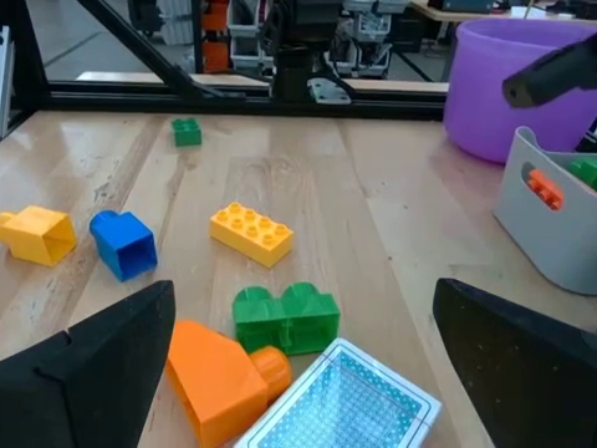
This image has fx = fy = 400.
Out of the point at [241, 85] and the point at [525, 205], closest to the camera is the point at [525, 205].
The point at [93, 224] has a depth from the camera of 0.293 meters.
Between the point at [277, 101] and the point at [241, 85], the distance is 0.074 meters.
